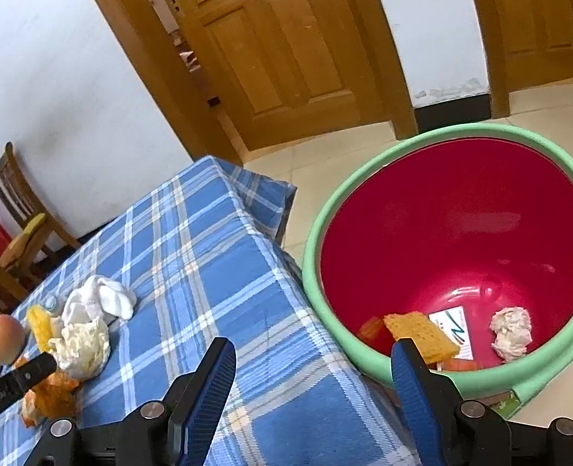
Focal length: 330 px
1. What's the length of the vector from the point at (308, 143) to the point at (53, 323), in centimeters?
148.4 cm.
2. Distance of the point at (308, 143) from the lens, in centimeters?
159.8 cm.
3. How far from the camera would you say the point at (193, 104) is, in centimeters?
140.3 cm.
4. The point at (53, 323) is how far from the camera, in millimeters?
245 mm.
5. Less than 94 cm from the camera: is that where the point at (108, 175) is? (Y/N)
N.
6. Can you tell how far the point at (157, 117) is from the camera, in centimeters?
132.4 cm.
